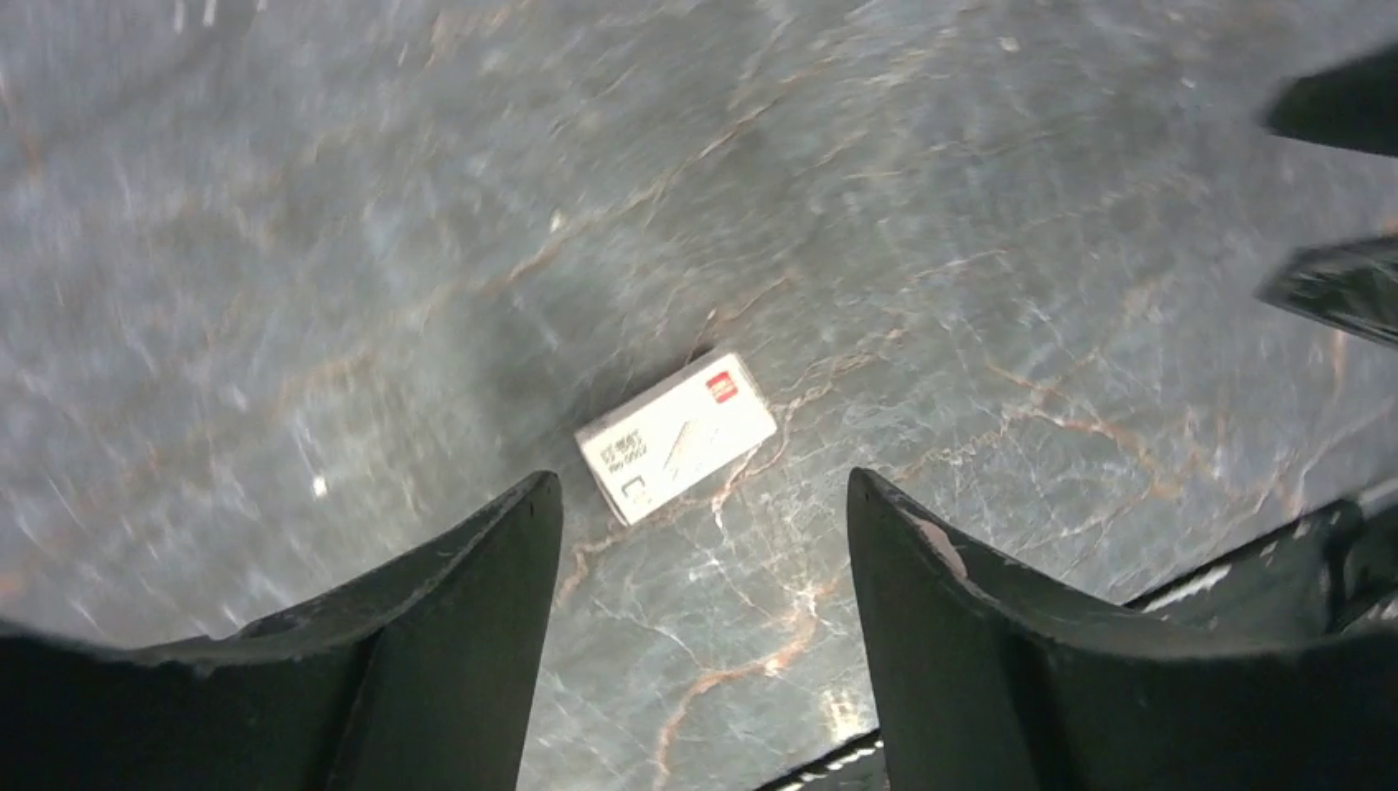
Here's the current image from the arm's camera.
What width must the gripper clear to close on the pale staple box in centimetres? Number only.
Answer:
3.2
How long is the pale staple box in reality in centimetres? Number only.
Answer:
5.6
